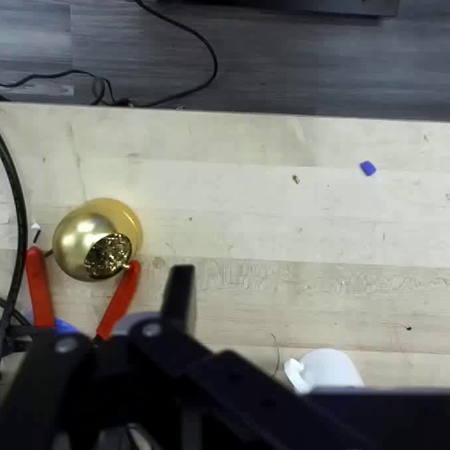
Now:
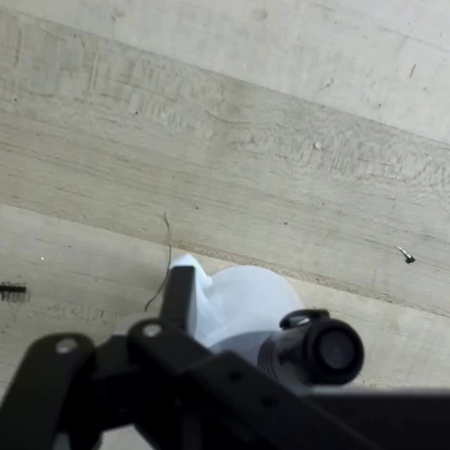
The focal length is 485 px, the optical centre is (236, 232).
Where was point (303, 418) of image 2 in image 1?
on the gripper
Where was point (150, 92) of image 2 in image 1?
[253, 277]
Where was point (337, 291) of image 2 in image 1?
[371, 352]
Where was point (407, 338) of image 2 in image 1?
[419, 369]
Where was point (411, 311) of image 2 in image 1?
[417, 355]
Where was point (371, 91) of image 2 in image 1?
[364, 251]
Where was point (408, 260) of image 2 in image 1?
[408, 328]
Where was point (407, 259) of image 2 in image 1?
[407, 328]
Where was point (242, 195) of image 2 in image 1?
[309, 314]
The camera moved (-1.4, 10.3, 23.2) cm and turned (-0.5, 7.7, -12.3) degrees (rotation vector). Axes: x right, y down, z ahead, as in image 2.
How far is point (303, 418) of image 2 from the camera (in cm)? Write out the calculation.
In image 1: it moves with the camera, so can't triangulate
Depth ≈ 7.9 cm
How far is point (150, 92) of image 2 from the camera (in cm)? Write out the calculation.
In image 1: (253, 277)
Lens distortion: small
Without the rotation = (253, 277) rotated by (0.5, -7.7, 12.3) degrees = (179, 269)
Parallax in y = 269 - 92 = 177 px
Pixels from centre = 269 - 232 = 37 px
Depth = (focal length · move down - pixels from centre · move ahead) / parallax = (485 · 10.3 - 37 · 23.2) / 177 = (4995.5 - 858.4) / 177 = 4137.1 / 177 = 23.4 cm
